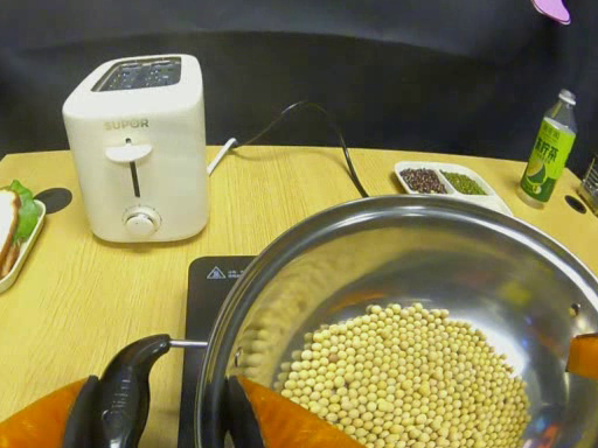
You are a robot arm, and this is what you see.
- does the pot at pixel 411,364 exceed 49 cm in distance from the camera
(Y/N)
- N
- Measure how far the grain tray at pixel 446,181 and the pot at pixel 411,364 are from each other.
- ~35.2 cm
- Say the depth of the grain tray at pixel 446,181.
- ~49.2 cm
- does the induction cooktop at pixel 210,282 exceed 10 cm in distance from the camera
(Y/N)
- Y
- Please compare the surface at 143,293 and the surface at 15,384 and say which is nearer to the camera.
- The surface at 15,384
